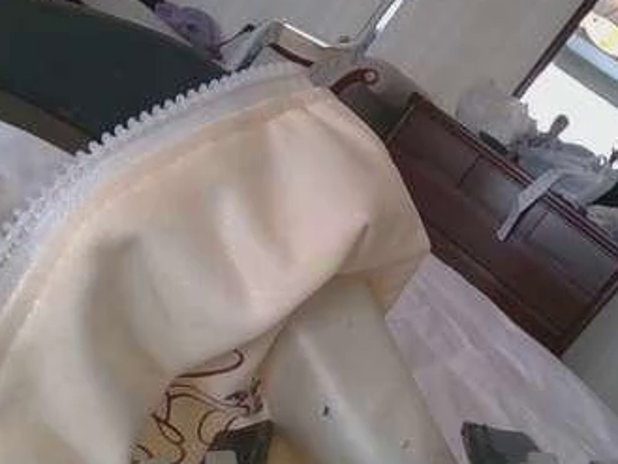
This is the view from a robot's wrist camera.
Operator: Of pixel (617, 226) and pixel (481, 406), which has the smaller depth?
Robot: Pixel (481, 406).
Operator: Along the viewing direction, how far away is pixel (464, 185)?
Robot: 3.10 metres.
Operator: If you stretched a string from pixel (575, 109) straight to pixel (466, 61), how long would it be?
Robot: 0.59 metres.
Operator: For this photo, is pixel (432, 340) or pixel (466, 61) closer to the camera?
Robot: Pixel (432, 340).
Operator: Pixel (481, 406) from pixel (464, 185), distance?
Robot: 2.26 metres.
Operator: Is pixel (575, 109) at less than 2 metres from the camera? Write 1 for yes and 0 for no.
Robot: 0
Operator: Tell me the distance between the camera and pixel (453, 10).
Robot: 3.67 metres.
